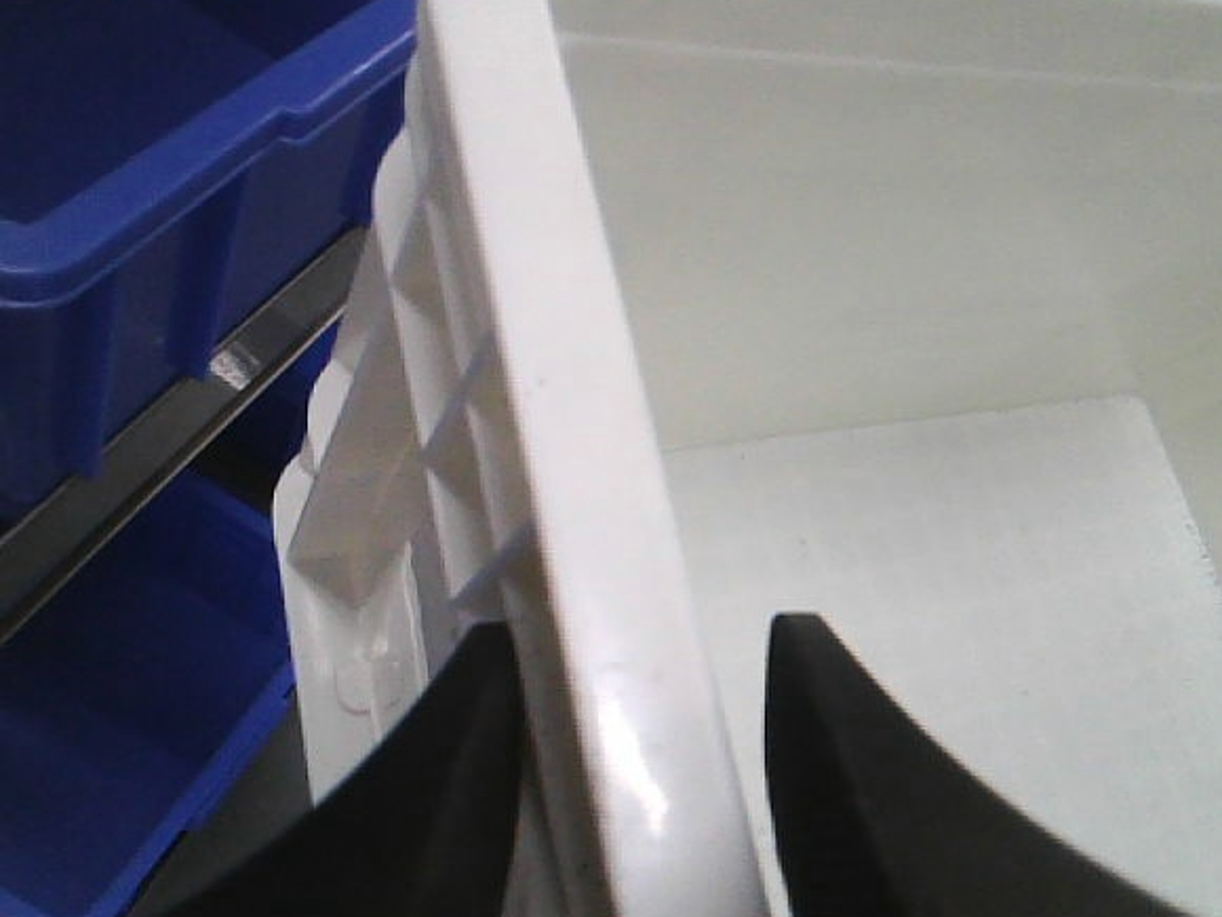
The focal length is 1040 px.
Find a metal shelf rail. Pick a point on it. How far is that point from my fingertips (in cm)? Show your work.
Where the fingertips would meet: at (650, 692), depth ≈ 12.0 cm
Metal shelf rail: at (201, 418), depth ≈ 50.6 cm
Ahead = object depth − fingertip depth = 50.6 − 12.0 = 38.6 cm
Right of the fingertips ≈ -21.6 cm
Down from the fingertips ≈ -3.7 cm
Distance = √(ahead² + right² + down²) = √(38.6² + (-21.6)² + (-3.7)²) = 44.4 cm
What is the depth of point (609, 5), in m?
0.17
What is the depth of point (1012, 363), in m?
0.38
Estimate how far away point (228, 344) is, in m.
0.51
